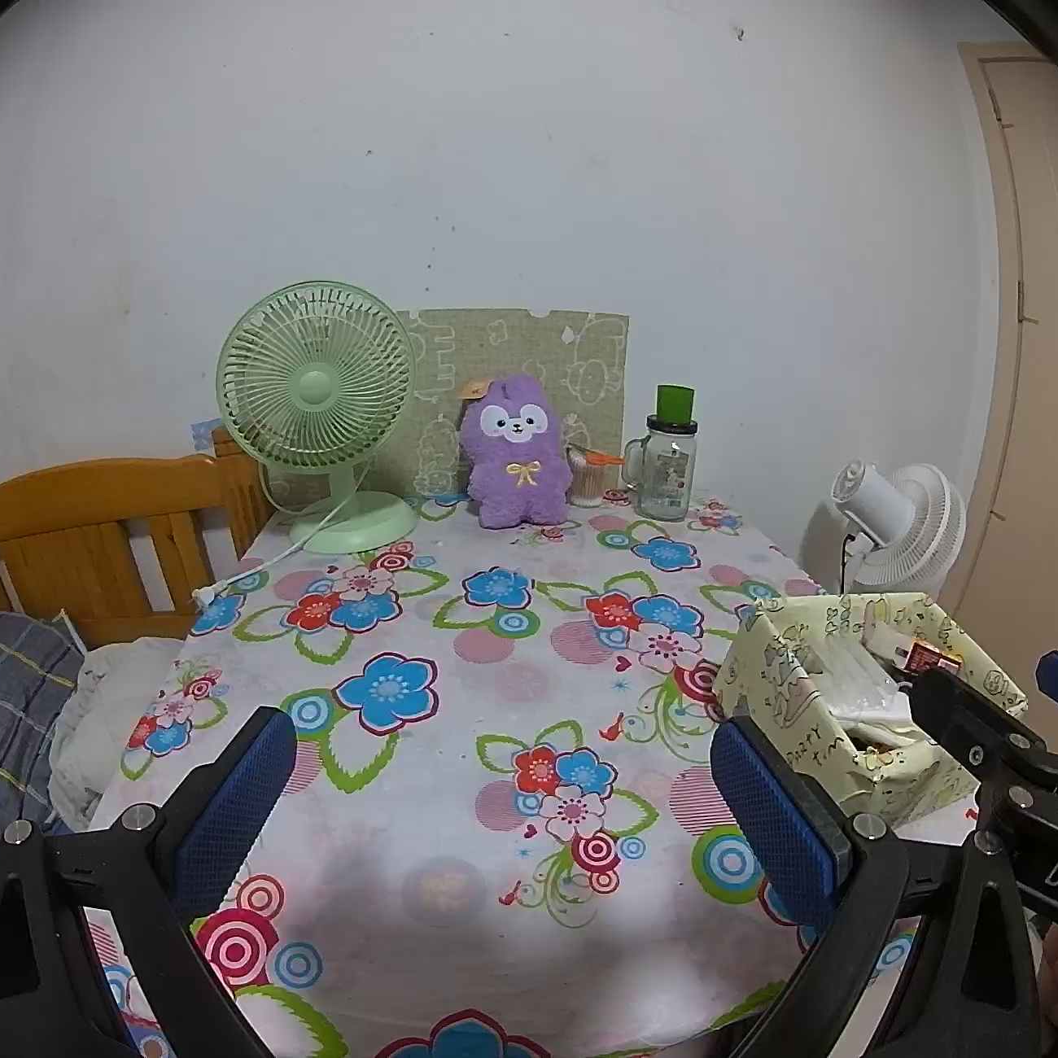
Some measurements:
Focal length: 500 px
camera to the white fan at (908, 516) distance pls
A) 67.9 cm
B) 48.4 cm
A
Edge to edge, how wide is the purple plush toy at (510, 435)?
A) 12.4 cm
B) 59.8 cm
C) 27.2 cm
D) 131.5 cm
A
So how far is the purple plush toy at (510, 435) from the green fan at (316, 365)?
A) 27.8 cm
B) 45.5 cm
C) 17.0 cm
A
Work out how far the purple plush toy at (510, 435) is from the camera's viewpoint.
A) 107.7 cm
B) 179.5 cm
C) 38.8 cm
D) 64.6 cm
D
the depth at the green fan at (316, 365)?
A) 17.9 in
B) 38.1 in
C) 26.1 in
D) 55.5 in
A
